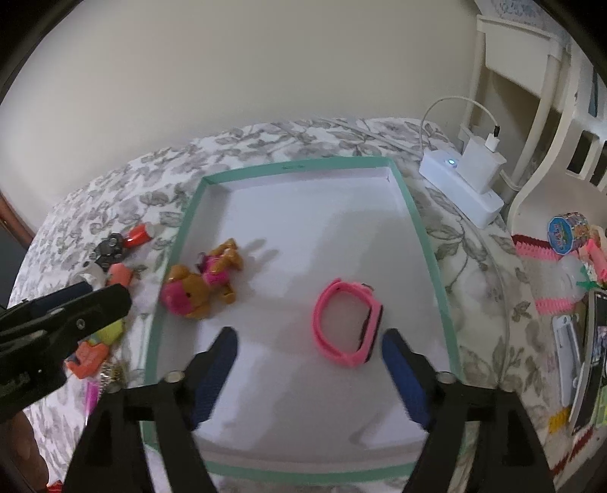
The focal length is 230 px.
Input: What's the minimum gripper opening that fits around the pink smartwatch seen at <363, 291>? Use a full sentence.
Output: The span of the pink smartwatch seen at <363, 291> from edge to edge is 47 millimeters.
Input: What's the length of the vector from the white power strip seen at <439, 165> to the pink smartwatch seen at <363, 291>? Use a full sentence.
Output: The estimated distance from the pink smartwatch seen at <363, 291> to the white power strip seen at <439, 165> is 195 millimeters.
